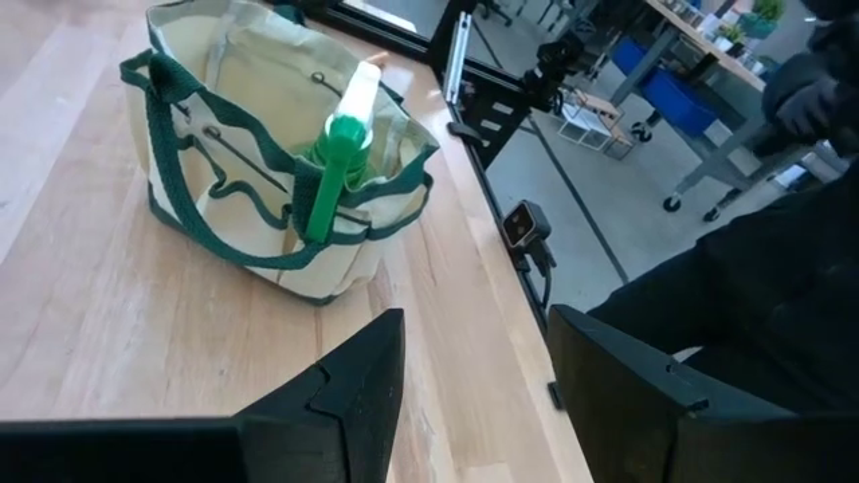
sideways and up-down gripper shift to the green spray bottle at column 336, row 153 (cm; count right and down as positive): -5.5, -2.7
the green spray bottle at column 336, row 153 forward distance from tips along the tool axis (cm): 10.5
